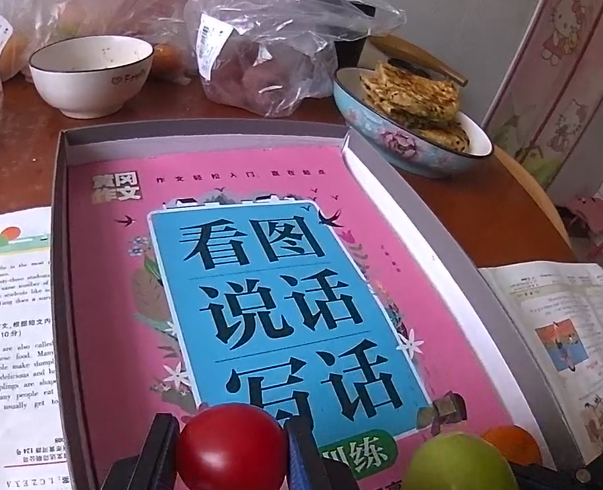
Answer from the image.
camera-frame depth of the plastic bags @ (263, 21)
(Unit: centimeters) Depth: 33 cm.
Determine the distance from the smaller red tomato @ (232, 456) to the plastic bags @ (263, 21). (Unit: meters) They're about 0.35 m apart.
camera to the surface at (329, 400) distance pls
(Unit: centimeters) I'd estimate 18 cm.
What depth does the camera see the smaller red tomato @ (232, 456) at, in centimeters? The depth is 9 cm.
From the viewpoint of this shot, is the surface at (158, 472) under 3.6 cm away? no
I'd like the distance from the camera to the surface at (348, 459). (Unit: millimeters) 158 mm from the camera.
